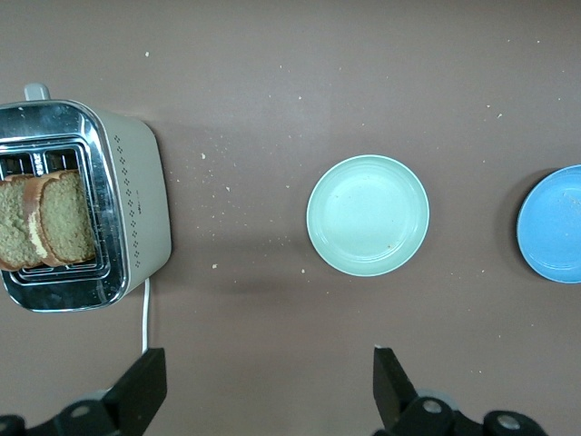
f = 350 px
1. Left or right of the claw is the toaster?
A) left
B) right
A)
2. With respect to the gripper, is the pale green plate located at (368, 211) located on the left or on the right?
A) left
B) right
B)
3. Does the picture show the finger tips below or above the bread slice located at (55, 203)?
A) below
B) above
A)
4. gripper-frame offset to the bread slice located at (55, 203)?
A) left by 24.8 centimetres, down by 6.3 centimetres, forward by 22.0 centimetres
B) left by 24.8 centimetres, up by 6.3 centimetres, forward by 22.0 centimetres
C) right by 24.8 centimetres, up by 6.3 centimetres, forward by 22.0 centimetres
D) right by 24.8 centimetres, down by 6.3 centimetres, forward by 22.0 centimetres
B)
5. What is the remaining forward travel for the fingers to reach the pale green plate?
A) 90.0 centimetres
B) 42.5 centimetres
B)
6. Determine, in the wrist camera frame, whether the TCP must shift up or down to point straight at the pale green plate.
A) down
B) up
B)
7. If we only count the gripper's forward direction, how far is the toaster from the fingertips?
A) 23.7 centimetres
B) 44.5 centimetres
A)
